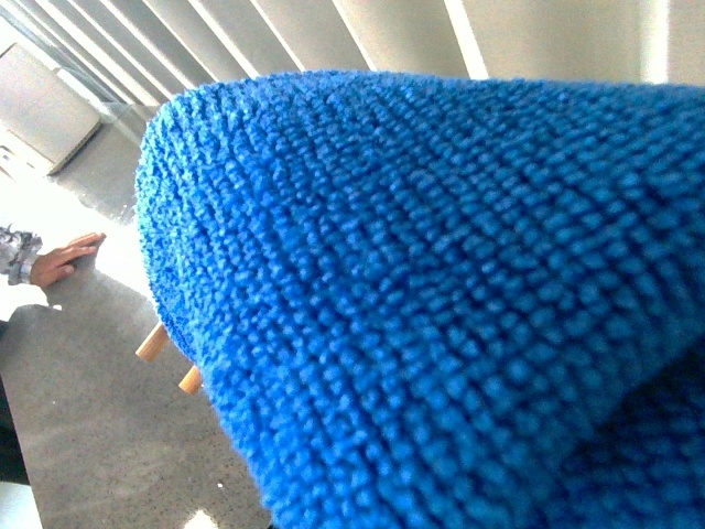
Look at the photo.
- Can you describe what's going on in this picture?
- A blue, textured cloth fills much of the view, very close to the camera. Behind it is a grey speckled surface with a person's hand resting at the left and two light wooden stick-like ends poking out by the cloth. A pale ridged panel runs along the top.
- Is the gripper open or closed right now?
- I can't tell, because the gripper's fingers aren't clearly visible and the blue cloth covers much of the view.
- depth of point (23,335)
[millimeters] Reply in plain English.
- The depth is 857 millimetres.
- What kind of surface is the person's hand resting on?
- It is resting on a smooth grey surface with a speckled, slightly shiny finish.
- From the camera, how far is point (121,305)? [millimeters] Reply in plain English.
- 722 millimetres.
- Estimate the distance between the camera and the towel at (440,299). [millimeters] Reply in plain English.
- About 59 millimetres from the camera.
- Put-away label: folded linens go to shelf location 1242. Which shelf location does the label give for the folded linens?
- The label gives shelf location 1242.
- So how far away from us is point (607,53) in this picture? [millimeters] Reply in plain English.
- It's roughly 393 millimetres from the lens.
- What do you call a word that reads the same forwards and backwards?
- It is called a palindrome.
